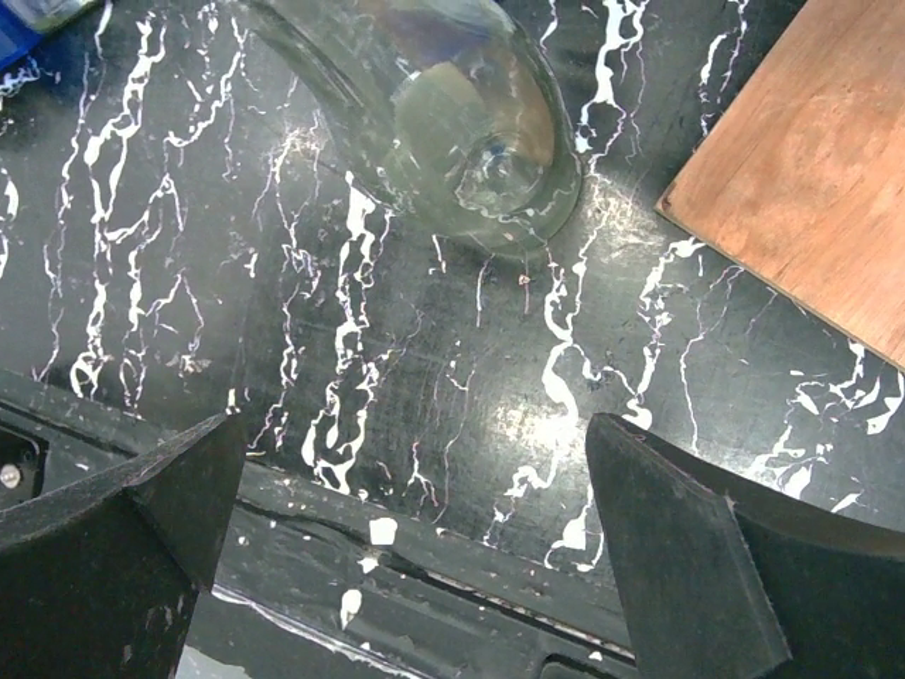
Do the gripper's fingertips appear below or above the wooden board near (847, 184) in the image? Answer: below
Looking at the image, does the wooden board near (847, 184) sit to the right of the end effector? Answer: yes
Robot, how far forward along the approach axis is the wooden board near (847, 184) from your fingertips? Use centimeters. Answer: 16.4
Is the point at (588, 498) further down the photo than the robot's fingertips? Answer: yes
